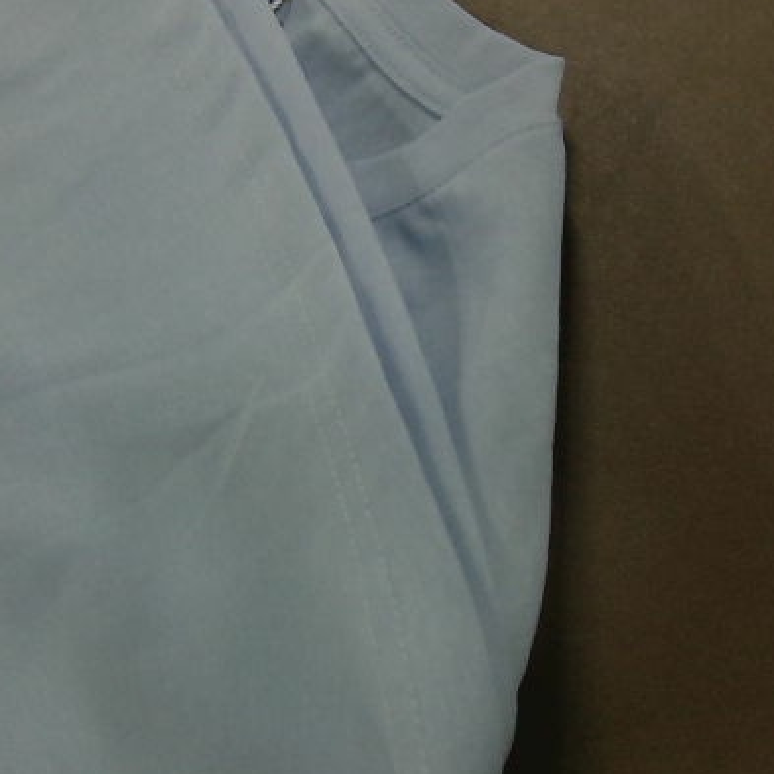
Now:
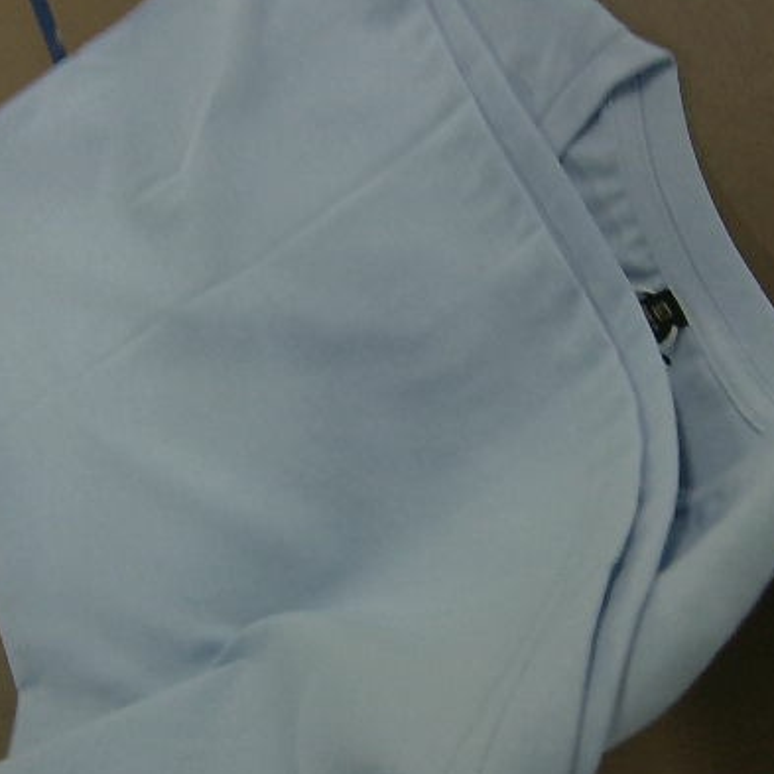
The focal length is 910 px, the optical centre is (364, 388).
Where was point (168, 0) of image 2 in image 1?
out of view
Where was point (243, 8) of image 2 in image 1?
out of view
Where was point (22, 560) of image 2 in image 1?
out of view
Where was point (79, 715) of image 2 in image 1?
out of view
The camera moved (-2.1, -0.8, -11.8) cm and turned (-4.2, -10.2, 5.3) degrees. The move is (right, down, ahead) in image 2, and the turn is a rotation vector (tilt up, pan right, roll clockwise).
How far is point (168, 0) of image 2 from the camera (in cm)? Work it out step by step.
Same point in image 1: out of view, so can't triangulate
Depth ≈ 44.4 cm
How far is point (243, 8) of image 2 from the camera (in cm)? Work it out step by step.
Same point in image 1: out of view, so can't triangulate
Depth ≈ 42.0 cm
